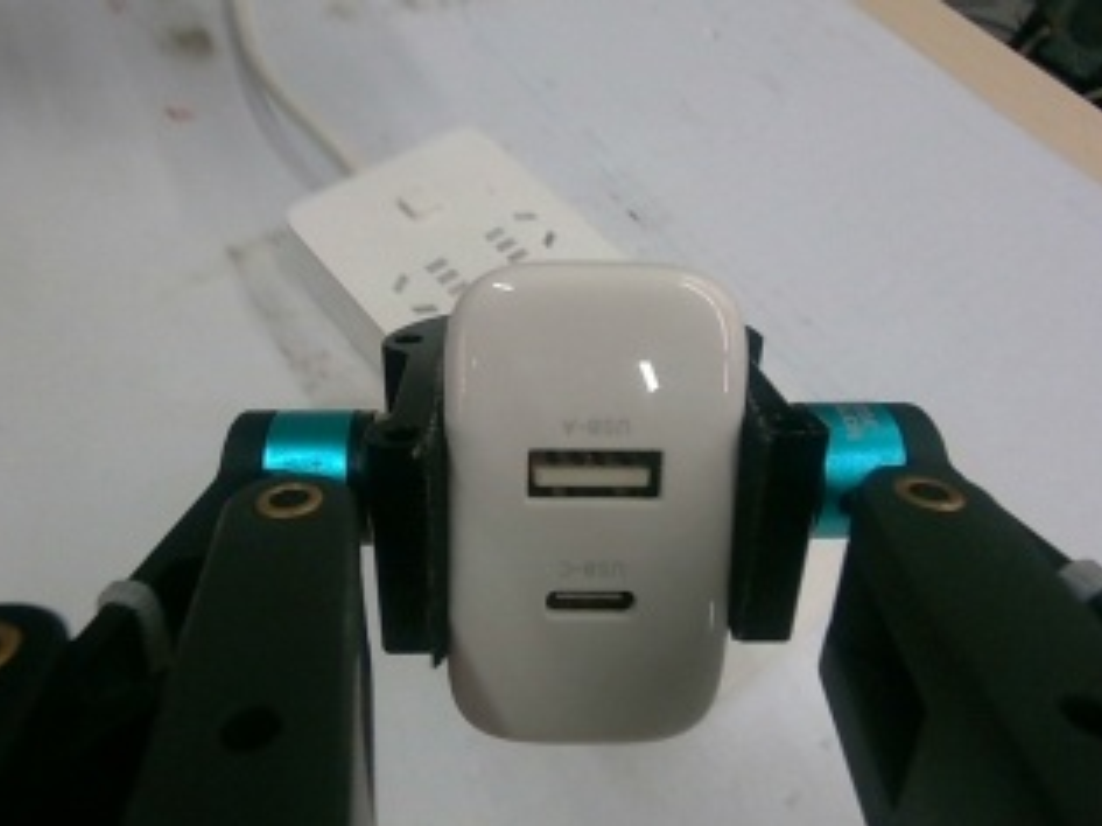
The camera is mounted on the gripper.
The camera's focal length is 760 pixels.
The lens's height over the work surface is 0.218 m.
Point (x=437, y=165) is 0.030 m above the work surface.
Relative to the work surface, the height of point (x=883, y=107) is 0.000 m.
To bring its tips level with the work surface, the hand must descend 0.120 m.
